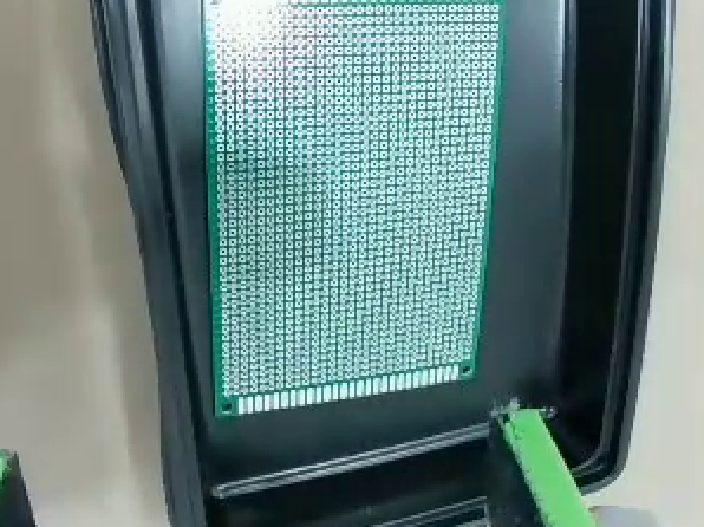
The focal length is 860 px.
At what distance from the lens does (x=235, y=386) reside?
23.5 centimetres

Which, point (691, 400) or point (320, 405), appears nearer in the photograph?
point (320, 405)

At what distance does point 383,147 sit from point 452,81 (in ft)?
0.082

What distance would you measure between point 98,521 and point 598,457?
0.155m

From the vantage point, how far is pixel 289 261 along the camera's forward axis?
0.737 ft

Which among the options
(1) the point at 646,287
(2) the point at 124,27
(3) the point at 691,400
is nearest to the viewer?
(2) the point at 124,27

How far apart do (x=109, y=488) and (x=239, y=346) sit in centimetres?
5.8

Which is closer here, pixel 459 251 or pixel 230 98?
pixel 230 98

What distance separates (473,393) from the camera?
0.871ft

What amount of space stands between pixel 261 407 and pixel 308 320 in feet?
0.098

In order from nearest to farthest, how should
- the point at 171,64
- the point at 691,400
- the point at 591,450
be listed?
1. the point at 171,64
2. the point at 591,450
3. the point at 691,400

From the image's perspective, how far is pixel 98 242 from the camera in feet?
0.672

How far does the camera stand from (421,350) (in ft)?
0.827

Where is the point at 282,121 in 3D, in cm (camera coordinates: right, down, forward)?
(-1.7, -3.5, 20.8)

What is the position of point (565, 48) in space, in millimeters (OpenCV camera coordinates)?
(60, -58, 227)

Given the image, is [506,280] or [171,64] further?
[506,280]

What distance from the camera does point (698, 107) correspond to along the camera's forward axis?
252 millimetres

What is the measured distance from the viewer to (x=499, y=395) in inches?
10.61

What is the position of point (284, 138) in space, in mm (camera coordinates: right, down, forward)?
(-17, -31, 210)

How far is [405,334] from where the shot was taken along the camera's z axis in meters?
0.247

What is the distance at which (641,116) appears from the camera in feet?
0.703

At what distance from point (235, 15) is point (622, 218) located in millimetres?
117
